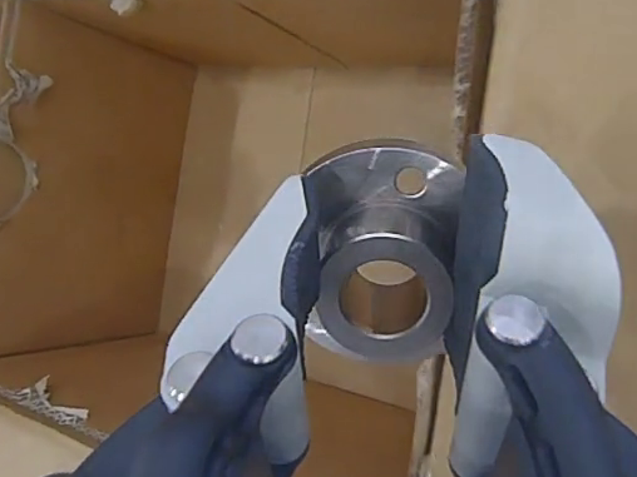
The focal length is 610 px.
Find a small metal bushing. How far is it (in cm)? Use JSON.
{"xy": [385, 202], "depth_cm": 12.7}
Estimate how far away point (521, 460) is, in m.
0.077
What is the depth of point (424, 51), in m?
0.355
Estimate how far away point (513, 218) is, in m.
0.102
